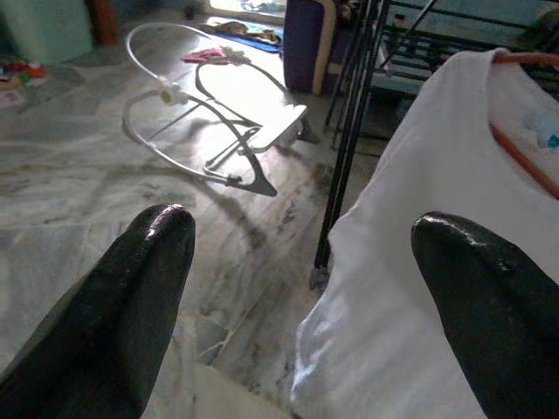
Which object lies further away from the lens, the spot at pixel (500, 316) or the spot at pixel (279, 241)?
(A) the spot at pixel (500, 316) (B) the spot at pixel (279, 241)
(B) the spot at pixel (279, 241)

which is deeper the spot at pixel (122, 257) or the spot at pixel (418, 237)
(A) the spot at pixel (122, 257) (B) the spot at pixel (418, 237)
(B) the spot at pixel (418, 237)

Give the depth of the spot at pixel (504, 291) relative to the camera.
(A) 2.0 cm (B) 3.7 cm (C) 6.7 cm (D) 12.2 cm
(C) 6.7 cm

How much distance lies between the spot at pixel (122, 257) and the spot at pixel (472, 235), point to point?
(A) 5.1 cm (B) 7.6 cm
(B) 7.6 cm

